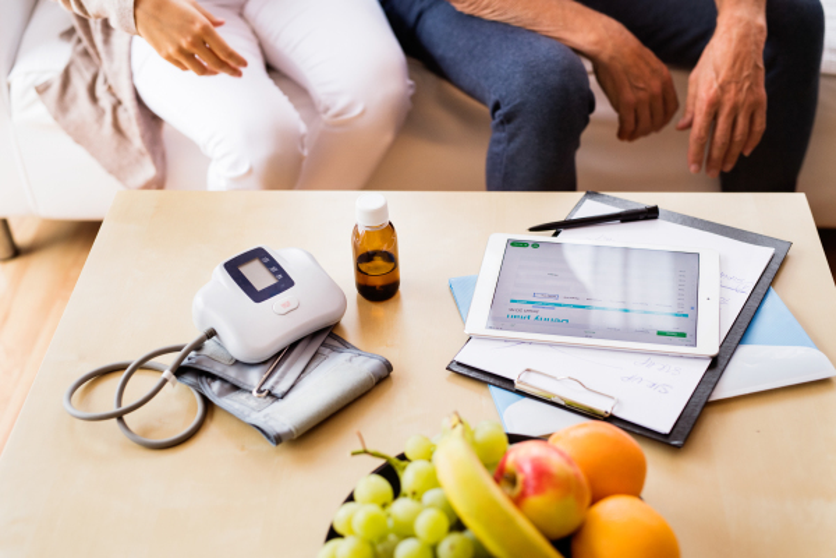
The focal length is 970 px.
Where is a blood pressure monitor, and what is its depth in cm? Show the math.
Pixel: (266, 302)
Endpoints: (192, 315), (339, 288)
Span in the image = sqrt((339 - 192)^2 + (315 - 288)^2) = 149 px
Physical span ≈ 13.6 cm
Depth = focal length * physical span / span in the image = 970 * 13.6 / 149 = 88.5 cm
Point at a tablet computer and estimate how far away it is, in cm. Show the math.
Pixel: (599, 296)
Endpoints: (477, 285), (719, 302)
Span in the image = sqrt((719 - 477)^2 + (302 - 285)^2) = 243 px
Physical span ≈ 23.3 cm
Depth = focal length * physical span / span in the image = 970 * 23.3 / 243 = 93.0 cm
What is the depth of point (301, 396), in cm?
83.5
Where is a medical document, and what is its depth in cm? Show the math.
Pixel: (629, 370)
Endpoints: (539, 387), (771, 250)
Span in the image = sqrt((771 - 539)^2 + (387 - 250)^2) = 269 px
Physical span ≈ 23.9 cm
Depth = focal length * physical span / span in the image = 970 * 23.9 / 269 = 86.2 cm
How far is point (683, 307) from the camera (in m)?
0.91
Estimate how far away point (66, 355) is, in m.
0.90
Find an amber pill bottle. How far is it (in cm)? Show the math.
Pixel: (375, 250)
Endpoints: (371, 194), (379, 300)
Span in the image = sqrt((379 - 371)^2 + (300 - 194)^2) = 106 px
Physical span ≈ 10.3 cm
Depth = focal length * physical span / span in the image = 970 * 10.3 / 106 = 94.3 cm
